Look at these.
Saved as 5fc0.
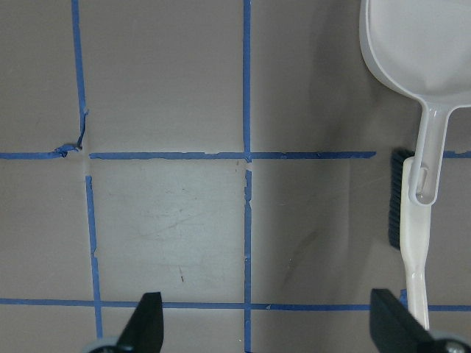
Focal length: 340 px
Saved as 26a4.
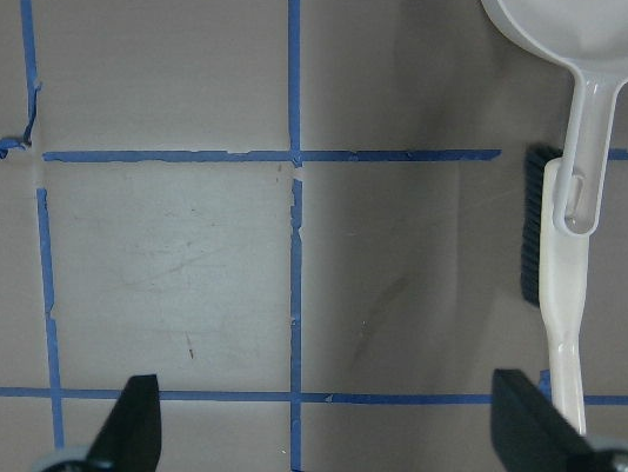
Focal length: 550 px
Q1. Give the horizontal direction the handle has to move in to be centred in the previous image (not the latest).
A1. left

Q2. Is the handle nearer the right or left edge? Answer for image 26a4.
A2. right

